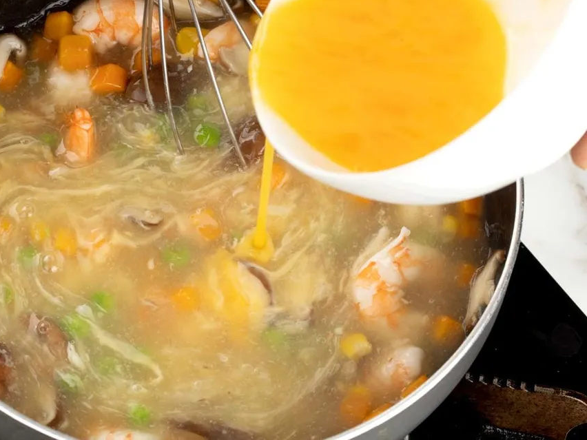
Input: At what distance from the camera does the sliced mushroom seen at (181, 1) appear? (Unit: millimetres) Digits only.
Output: 447
